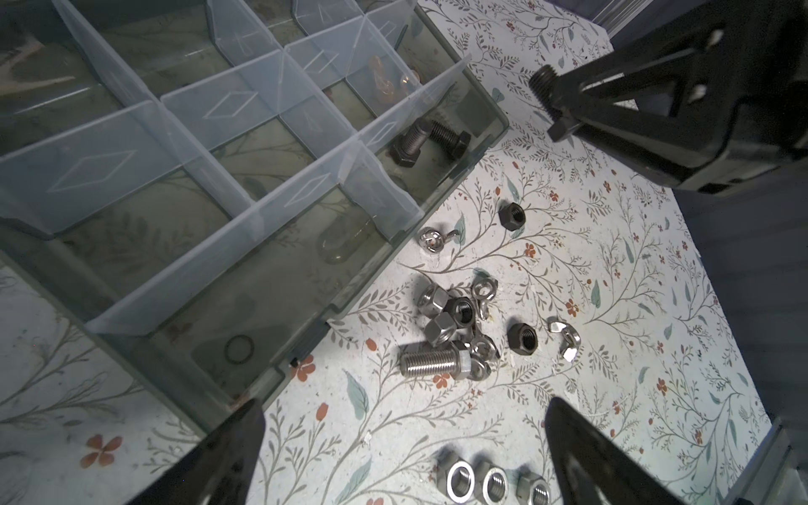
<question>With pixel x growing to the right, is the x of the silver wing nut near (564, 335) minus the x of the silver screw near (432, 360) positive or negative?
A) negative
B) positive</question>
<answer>B</answer>
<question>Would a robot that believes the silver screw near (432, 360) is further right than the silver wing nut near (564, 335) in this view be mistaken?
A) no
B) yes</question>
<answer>B</answer>
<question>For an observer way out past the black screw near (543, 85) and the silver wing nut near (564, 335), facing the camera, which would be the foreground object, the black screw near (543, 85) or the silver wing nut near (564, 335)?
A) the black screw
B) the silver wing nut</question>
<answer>B</answer>
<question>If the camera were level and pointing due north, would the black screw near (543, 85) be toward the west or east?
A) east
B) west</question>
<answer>A</answer>
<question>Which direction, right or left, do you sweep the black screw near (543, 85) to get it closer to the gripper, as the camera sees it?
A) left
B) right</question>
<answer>A</answer>
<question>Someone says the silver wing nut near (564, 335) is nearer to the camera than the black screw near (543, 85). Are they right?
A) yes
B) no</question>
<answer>B</answer>
